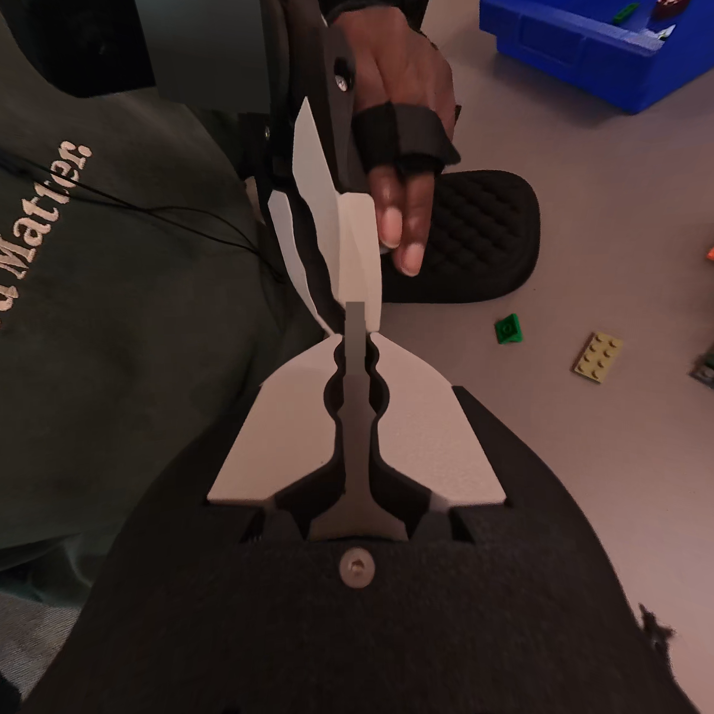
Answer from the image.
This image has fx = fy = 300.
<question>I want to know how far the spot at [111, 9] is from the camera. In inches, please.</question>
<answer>4.1</answer>
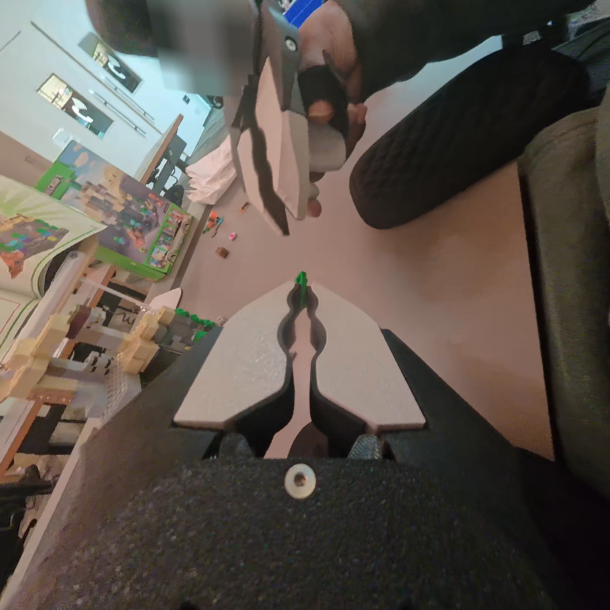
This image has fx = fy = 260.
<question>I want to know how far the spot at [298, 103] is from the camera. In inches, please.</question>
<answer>5.6</answer>
